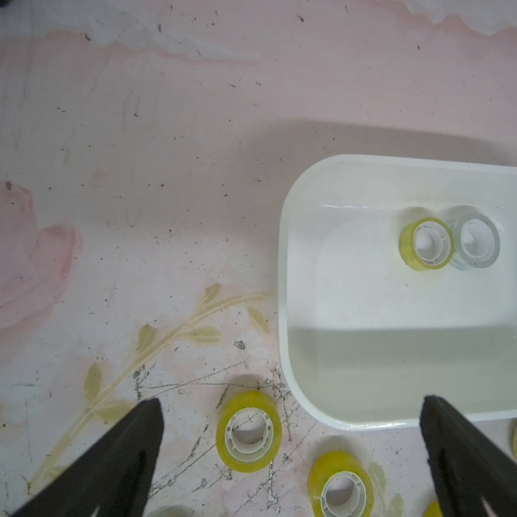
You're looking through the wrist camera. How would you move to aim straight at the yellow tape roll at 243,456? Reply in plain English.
Go 1.4 inches to the left and 5.2 inches down.
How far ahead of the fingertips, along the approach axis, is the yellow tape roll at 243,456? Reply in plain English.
2.5 inches ahead.
